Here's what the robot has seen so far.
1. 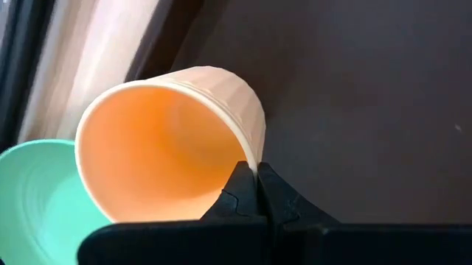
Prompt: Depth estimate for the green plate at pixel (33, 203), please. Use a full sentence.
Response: From the look of it, the green plate at pixel (33, 203) is 26.0 cm from the camera.

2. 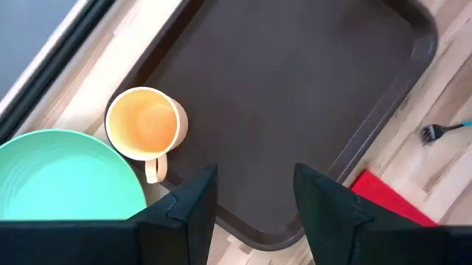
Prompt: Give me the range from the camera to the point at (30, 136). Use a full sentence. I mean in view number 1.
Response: The camera is separated from the point at (30, 136) by 24.3 cm.

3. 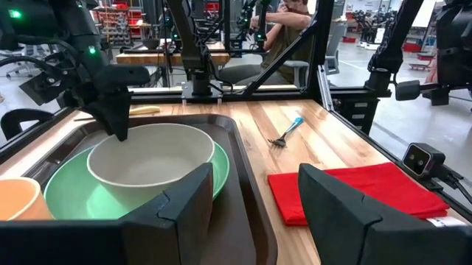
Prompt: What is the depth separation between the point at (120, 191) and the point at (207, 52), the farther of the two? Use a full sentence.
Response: The difference in camera distance, the point at (207, 52) minus the point at (120, 191), is 47.5 cm.

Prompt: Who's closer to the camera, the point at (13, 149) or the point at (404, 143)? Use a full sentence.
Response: Between the point at (13, 149) and the point at (404, 143), the one that comes first in depth is the point at (13, 149).

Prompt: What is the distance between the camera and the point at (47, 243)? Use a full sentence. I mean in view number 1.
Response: The distance between the lens and the point at (47, 243) is 27.9 cm.

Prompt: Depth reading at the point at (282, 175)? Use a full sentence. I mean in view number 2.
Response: The camera's distance to the point at (282, 175) comes out to 38.1 cm.

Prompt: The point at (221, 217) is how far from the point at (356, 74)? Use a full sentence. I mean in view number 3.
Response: The Euclidean distance from the point at (356, 74) to the point at (221, 217) measures 457.7 cm.

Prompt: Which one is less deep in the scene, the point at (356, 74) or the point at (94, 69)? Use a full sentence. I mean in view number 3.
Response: For the point at (356, 74) versus the point at (94, 69), closer to the camera is the point at (94, 69).

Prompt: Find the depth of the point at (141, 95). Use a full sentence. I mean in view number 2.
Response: The depth of the point at (141, 95) is 29.9 cm.

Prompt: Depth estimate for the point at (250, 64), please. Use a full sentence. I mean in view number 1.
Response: Looking through the camera, the point at (250, 64) is about 17.5 cm away.

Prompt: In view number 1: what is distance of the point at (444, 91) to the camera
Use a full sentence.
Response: The depth of the point at (444, 91) is 15.5 cm.

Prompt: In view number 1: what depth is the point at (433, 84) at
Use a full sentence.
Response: From the lens, the point at (433, 84) is about 15.5 cm away.

